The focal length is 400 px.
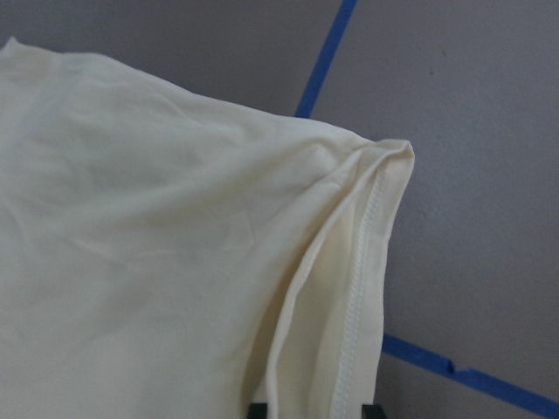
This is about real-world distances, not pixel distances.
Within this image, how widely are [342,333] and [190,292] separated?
0.274 feet

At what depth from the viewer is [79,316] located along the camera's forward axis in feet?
0.69

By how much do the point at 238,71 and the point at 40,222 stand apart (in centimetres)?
15.6

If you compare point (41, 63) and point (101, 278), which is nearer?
point (101, 278)

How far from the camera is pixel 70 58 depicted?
10.75 inches

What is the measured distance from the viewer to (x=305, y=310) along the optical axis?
0.22m

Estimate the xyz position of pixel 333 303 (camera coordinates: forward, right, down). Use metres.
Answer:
(0.216, 0.028, 0.051)

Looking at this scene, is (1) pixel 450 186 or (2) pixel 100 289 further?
(1) pixel 450 186

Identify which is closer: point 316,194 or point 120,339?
point 120,339

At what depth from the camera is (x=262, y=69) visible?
11.00 inches

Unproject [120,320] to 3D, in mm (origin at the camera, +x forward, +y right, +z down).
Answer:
(211, -84, 59)

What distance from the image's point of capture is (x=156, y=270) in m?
0.22

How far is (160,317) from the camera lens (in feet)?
0.70

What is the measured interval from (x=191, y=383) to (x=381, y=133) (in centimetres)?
18.8

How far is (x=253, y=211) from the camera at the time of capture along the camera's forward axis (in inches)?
9.22

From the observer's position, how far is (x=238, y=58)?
28.1 centimetres

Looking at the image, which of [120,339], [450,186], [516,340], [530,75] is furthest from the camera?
[530,75]

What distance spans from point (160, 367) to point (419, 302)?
0.479ft

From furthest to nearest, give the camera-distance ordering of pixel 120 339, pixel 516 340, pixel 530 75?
pixel 530 75 > pixel 516 340 > pixel 120 339

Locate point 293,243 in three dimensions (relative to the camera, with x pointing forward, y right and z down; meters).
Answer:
(0.225, 0.007, 0.020)

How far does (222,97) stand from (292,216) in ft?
0.33

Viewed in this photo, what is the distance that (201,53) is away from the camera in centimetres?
28.1

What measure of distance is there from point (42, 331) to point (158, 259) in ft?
0.22
